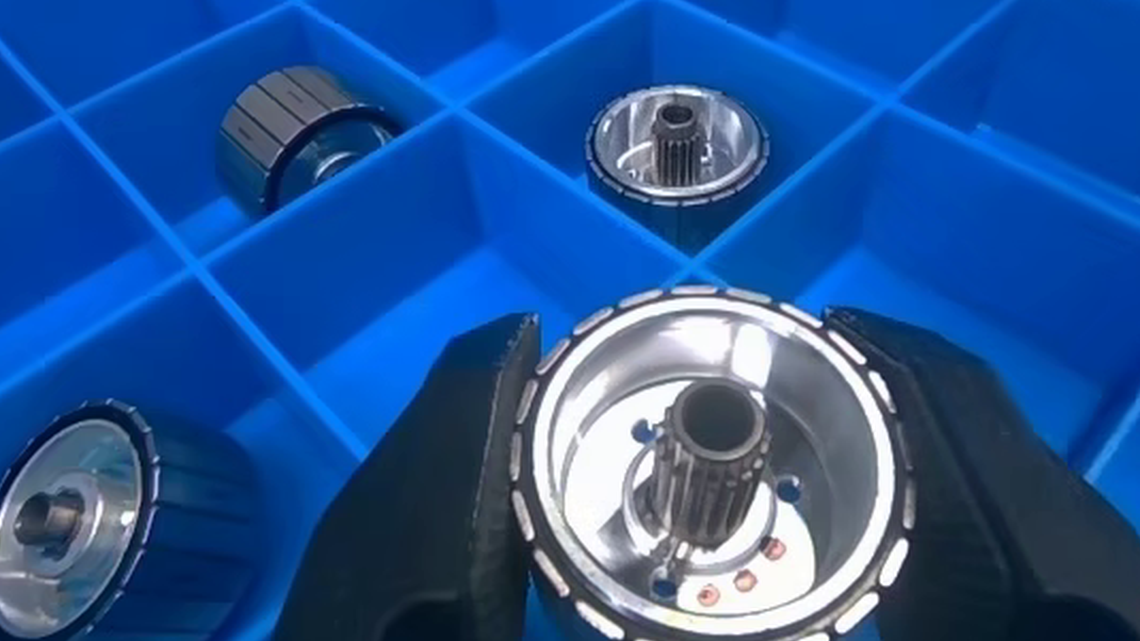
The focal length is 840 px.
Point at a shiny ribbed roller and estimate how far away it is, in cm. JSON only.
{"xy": [708, 486], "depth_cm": 7.7}
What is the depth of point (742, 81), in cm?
17.3
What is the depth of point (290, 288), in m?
0.151
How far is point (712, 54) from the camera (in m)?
0.175
